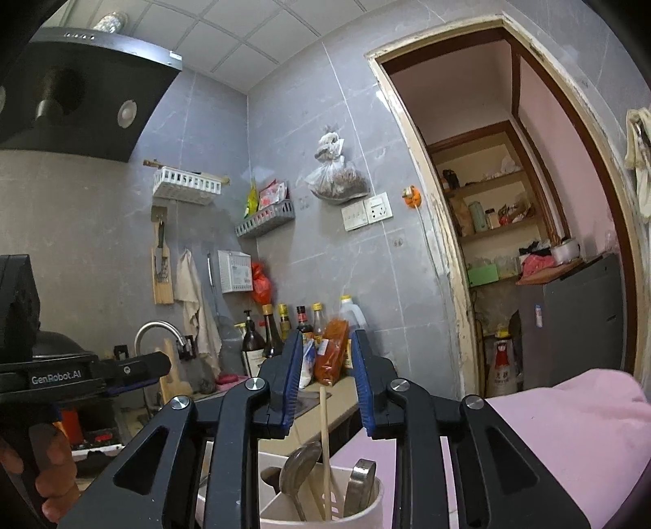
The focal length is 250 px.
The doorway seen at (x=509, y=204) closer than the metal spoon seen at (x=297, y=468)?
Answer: No.
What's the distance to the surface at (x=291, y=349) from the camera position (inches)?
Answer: Around 4.2 inches.
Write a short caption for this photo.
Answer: A gripper in a tiled home kitchen
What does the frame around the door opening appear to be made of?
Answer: Wood
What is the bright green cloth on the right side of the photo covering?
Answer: The cloth is pink, not green; what's under it is hidden
